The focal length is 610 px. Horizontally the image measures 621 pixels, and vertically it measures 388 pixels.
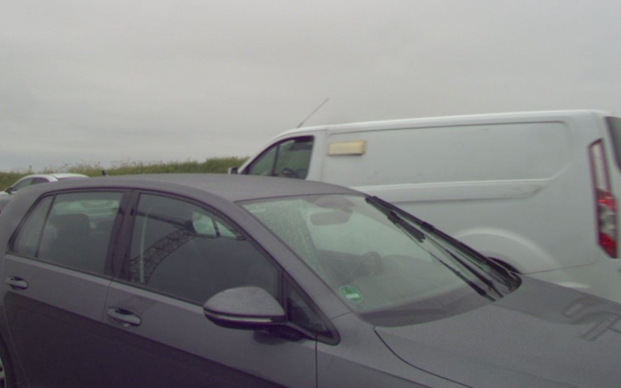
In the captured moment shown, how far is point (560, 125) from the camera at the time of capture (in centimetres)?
517

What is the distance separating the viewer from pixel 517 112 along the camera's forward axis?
17.5 feet

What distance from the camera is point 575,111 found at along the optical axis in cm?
509

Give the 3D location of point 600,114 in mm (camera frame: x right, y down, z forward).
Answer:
(2151, -598, 4998)

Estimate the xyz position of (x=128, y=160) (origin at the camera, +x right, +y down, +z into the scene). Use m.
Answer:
(-10.93, -1.92, 35.48)

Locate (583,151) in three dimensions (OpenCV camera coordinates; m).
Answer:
(2.04, -0.33, 5.03)

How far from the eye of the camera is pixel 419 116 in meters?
5.70

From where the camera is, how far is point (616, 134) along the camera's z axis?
4917mm

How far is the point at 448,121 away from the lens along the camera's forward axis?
5.67 m

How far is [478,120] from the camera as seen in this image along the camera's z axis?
18.2 feet

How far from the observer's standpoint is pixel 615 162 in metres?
4.90

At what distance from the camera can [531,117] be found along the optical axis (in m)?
5.29
